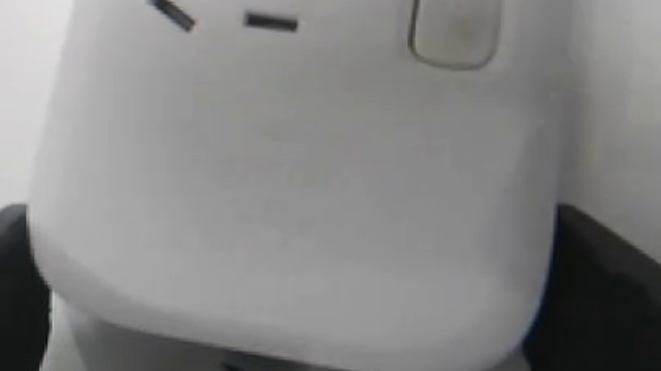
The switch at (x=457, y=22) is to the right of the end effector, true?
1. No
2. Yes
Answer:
2
